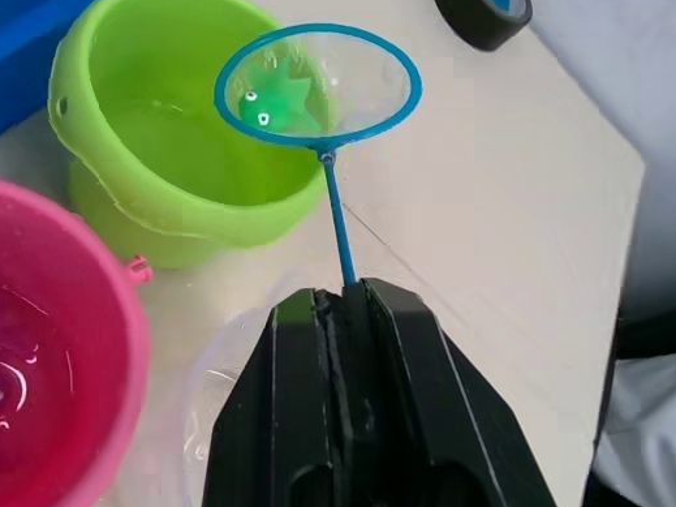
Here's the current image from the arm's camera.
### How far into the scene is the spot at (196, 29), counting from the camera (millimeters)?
219 mm

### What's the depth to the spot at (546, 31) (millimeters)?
605 mm

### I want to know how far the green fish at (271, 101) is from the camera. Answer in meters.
0.194 m

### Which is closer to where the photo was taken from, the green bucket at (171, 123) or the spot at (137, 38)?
The spot at (137, 38)

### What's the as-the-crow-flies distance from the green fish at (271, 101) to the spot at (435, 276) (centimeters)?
20.4 cm

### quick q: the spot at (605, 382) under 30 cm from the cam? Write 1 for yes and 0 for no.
0

